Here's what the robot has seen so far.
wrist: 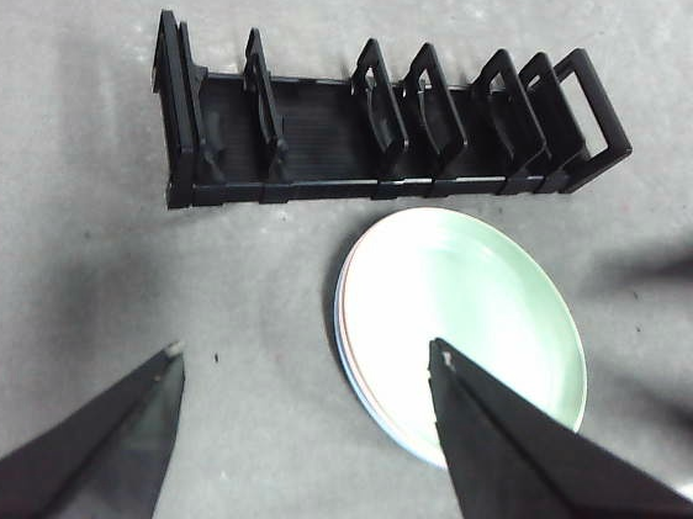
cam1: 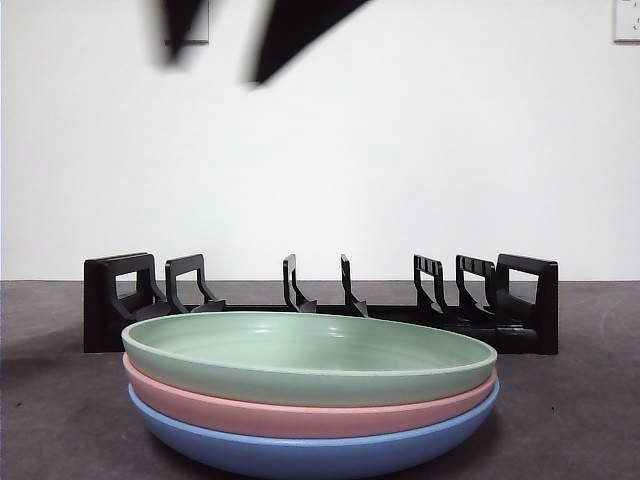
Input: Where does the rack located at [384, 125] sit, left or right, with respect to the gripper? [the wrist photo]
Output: right
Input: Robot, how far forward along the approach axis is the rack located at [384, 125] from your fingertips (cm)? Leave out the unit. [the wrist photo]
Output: 36.4
